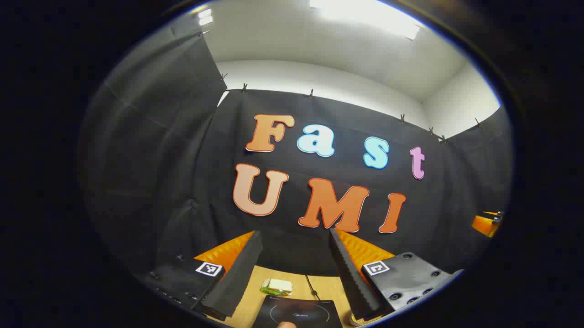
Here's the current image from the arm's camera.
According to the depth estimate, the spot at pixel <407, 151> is 80cm from the camera.
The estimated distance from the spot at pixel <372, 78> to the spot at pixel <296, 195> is 315cm.
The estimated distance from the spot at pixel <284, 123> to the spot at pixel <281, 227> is 72cm.
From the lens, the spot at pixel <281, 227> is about 70cm away.
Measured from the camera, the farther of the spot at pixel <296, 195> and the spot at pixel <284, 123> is the spot at pixel <284, 123>.
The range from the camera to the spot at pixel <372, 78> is 220cm.
